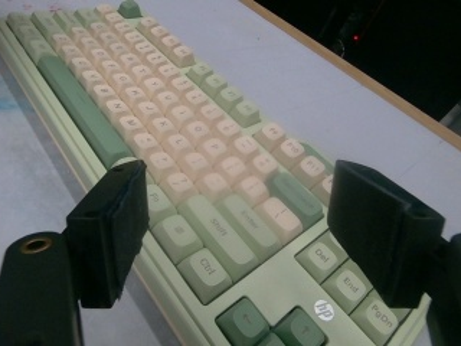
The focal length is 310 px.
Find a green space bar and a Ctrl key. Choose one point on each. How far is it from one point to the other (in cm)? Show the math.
Green space bar: at (110, 147), depth ≈ 18.5 cm
Ctrl key: at (202, 271), depth ≈ 14.7 cm
Offset in the image plane ≈ 8.3 cm
Depth offset = 18.5 - 14.7 = 3.8 cm
Distance = sqrt(offset in the image plane^2 + depth offset^2) = sqrt(8.3^2 + 3.8^2) = 9.1 cm
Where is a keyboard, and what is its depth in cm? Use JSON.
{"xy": [254, 280], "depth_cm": 15.6}
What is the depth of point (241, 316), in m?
0.14
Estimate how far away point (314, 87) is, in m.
0.38
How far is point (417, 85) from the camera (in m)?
1.52
